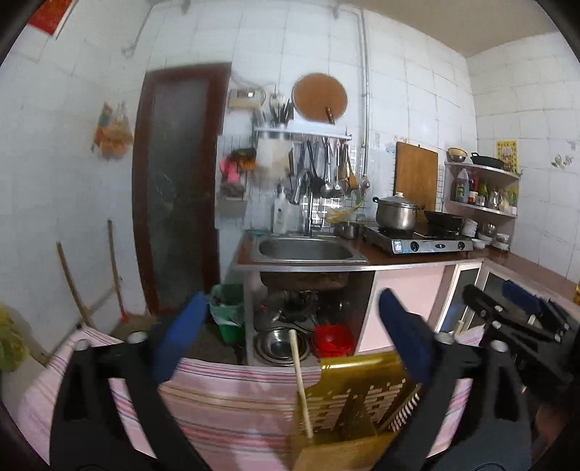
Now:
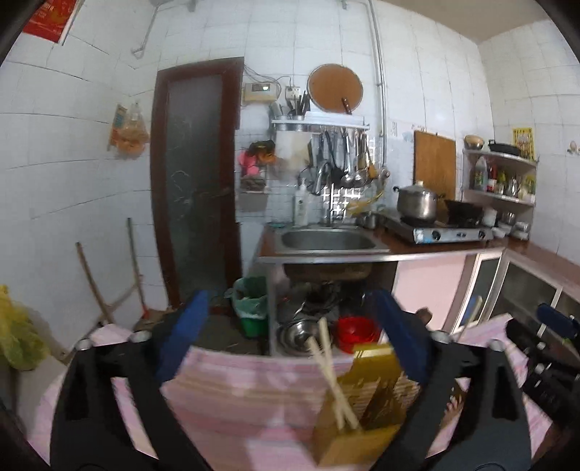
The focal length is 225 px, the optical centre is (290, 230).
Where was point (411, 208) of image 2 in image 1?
[390, 219]
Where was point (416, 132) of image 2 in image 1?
[398, 144]
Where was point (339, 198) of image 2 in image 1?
[318, 207]
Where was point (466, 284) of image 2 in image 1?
[444, 295]
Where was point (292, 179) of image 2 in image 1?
[272, 187]
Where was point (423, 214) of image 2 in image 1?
[402, 225]
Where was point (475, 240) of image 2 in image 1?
[454, 251]
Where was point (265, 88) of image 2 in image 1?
[250, 94]
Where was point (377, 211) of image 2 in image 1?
[356, 221]
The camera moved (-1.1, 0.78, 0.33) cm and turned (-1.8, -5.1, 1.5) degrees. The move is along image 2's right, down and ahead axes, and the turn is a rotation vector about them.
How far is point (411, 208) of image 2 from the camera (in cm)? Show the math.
Match in image 1: (390, 219)
Lens distortion: too large to triangulate
Estimated depth ≈ 105.1 cm
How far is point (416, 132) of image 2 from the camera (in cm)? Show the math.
Match in image 1: (398, 144)
Lens distortion: too large to triangulate
Estimated depth ≈ 129.1 cm
